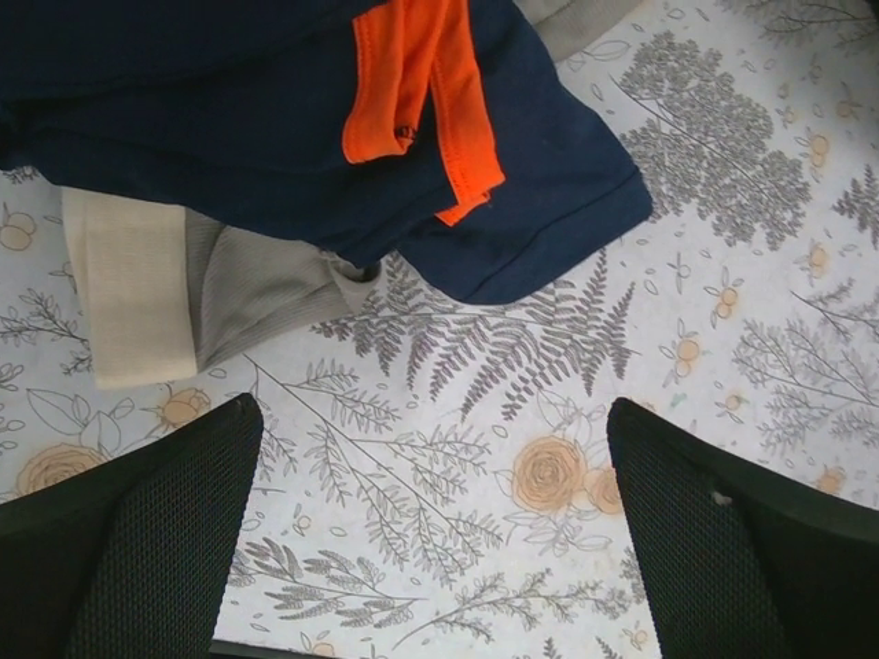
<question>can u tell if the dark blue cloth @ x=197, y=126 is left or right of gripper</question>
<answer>left</answer>
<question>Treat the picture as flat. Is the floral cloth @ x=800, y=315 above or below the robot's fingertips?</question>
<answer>above</answer>
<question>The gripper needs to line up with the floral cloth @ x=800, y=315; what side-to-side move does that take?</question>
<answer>19.9 cm to the right</answer>
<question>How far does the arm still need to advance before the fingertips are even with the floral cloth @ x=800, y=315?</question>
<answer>13.7 cm</answer>
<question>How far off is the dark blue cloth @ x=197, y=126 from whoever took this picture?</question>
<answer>19.5 cm</answer>
